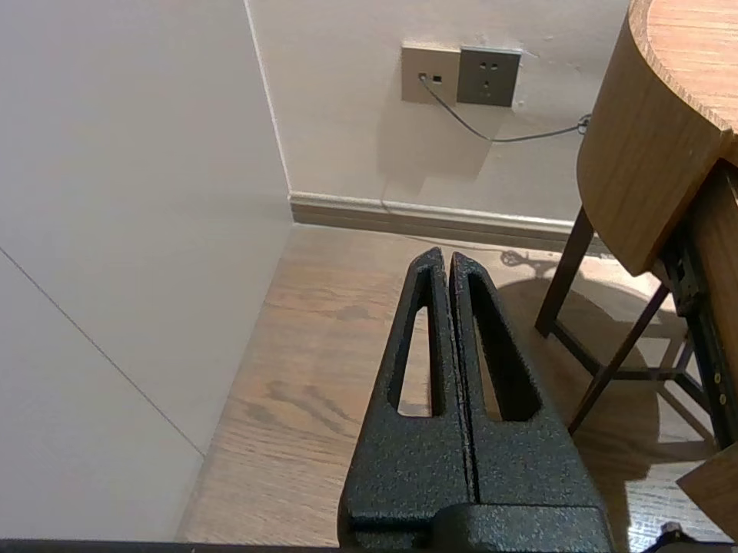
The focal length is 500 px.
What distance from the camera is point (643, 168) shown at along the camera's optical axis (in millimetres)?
357

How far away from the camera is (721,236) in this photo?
1.016ft

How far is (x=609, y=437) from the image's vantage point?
69.5 cm

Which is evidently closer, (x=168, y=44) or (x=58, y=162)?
(x=58, y=162)

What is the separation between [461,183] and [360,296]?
0.26m

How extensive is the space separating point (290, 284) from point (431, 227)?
0.27m

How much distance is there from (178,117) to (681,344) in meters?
0.79

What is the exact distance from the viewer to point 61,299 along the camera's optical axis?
0.43m

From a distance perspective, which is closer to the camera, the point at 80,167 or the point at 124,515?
the point at 80,167

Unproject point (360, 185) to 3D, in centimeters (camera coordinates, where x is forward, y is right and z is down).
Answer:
(87.7, -1.4, -15.9)

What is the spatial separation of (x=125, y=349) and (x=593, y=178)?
1.548ft

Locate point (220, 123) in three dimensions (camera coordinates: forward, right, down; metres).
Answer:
(0.645, -0.186, -0.193)

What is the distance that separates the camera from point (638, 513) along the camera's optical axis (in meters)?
0.62

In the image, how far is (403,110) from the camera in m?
0.75

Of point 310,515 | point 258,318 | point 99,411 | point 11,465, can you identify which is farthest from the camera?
point 258,318

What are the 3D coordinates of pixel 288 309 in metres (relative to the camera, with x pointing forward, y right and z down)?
(0.837, -0.131, 0.055)

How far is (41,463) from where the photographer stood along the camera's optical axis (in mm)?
422

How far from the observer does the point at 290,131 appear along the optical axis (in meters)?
0.81

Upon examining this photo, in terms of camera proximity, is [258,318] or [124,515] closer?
[124,515]

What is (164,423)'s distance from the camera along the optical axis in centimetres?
59.3

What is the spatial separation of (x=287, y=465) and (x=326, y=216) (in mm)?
447

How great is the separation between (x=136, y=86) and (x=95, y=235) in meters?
0.15

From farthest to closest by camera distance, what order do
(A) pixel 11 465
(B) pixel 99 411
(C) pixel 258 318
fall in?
(C) pixel 258 318 > (B) pixel 99 411 > (A) pixel 11 465
